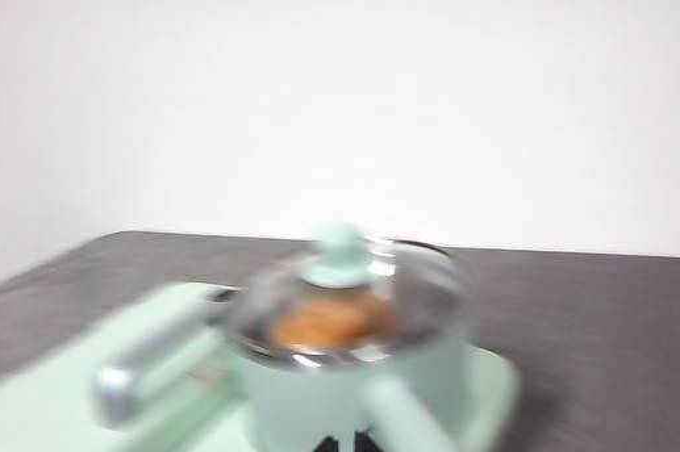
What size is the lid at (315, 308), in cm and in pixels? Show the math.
Actual size ≈ 15.0 cm
Edges: (236, 341), (448, 255)
Size in pixels = √((448 - 236)² + (341 - 255)²) = 229 px
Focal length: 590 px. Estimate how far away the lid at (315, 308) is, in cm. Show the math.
Distance from the camera = focal length · actual size / size in pixels = 590 · 15.0 / 229 = 38.6 cm
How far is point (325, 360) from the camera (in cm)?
31.5
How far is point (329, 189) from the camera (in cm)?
85.9
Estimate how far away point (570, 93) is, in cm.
65.3
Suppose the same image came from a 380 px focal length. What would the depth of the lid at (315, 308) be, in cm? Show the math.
Distance from the camera = focal length · actual size / size in pixels = 380 · 15.0 / 229 = 24.9 cm
